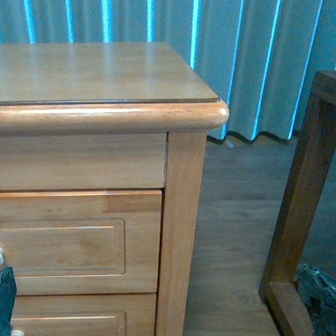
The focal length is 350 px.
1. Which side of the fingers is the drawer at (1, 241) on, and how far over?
14.6 centimetres left
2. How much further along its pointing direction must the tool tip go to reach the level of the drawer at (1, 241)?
23.7 centimetres
